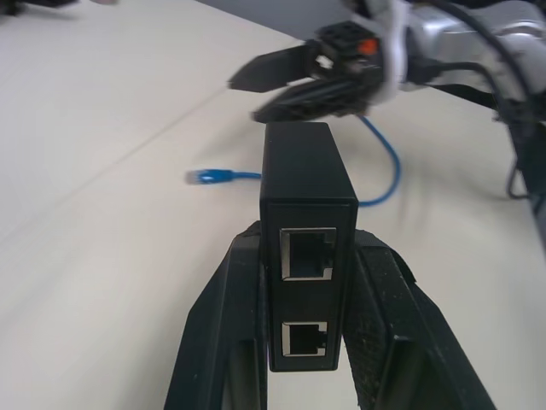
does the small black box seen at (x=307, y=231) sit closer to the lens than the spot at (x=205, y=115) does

Yes.

